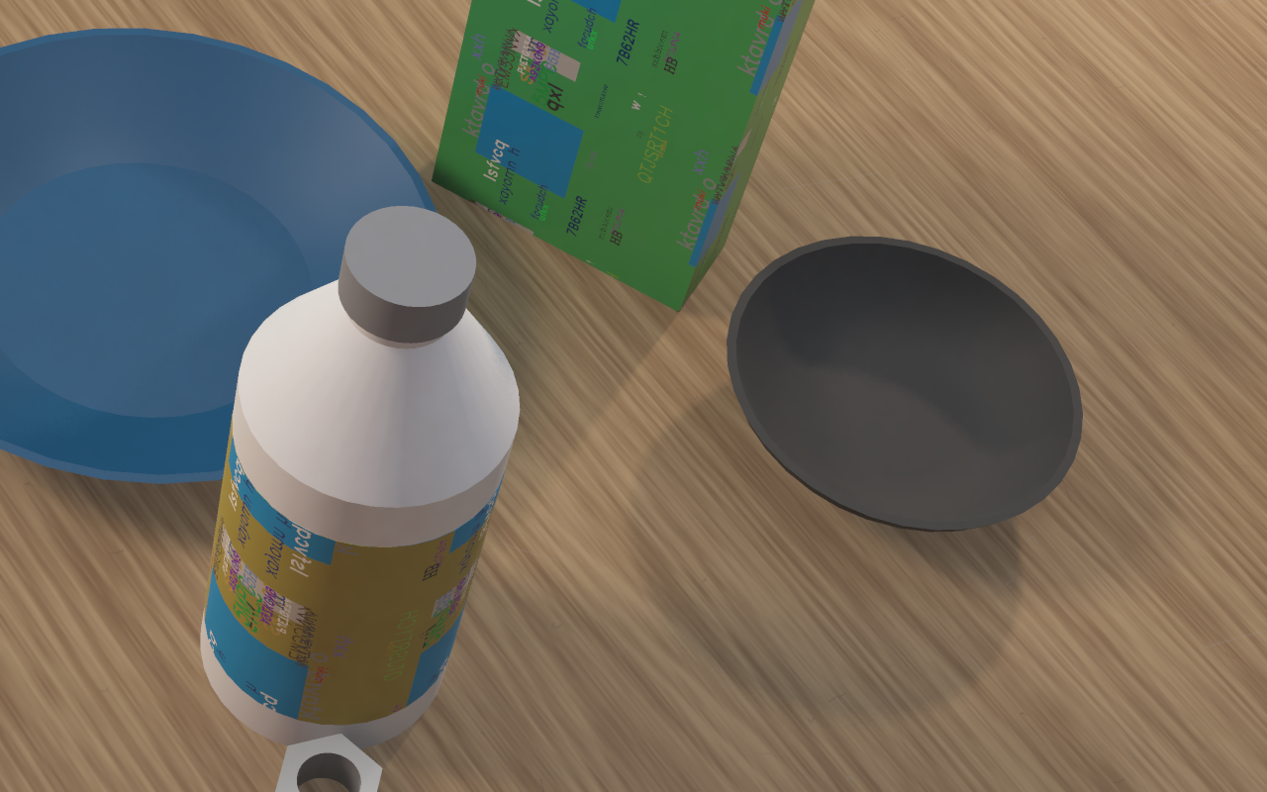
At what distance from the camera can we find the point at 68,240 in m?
0.754

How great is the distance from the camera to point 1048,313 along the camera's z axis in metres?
0.829

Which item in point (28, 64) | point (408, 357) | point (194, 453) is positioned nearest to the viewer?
point (408, 357)

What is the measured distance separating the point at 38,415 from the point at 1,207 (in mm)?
83

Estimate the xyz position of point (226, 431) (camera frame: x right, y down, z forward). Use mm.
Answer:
(-117, 10, 717)

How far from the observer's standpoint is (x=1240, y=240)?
871 millimetres

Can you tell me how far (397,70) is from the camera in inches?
32.81

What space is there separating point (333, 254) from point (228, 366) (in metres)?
0.054

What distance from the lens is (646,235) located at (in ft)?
2.547

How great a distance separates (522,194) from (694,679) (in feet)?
0.568

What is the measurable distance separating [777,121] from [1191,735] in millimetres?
257

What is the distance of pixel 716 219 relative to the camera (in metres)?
0.765

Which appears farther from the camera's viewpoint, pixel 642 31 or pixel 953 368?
pixel 953 368

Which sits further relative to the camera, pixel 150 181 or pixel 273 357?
pixel 150 181

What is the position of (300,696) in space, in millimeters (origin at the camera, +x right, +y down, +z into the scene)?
(-87, 78, 649)

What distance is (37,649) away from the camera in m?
0.671

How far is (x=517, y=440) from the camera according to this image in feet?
2.459
